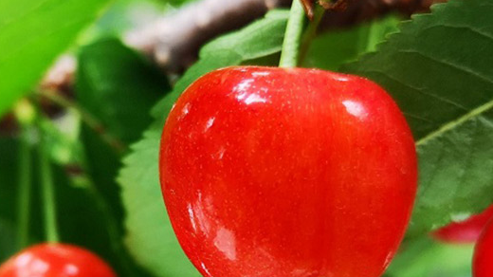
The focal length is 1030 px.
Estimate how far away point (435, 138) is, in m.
0.108
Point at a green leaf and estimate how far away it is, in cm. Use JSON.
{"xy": [487, 88], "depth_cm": 10.6}
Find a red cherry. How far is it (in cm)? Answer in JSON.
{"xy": [287, 184], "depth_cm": 8.9}
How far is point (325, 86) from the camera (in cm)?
9.2
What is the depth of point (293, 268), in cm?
8.9
